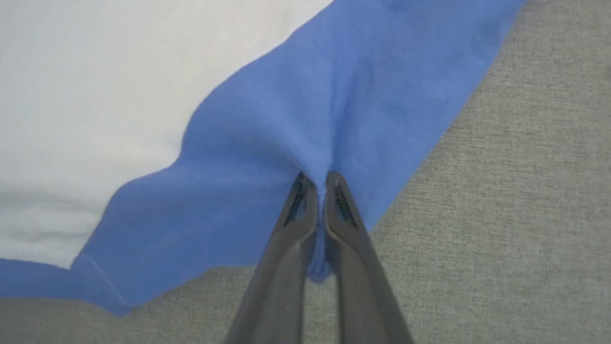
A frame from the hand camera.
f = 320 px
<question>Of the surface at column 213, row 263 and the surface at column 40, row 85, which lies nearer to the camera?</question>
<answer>The surface at column 213, row 263</answer>
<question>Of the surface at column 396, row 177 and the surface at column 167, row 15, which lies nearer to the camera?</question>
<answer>The surface at column 396, row 177</answer>
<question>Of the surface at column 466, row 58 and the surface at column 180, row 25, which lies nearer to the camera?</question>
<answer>The surface at column 466, row 58</answer>
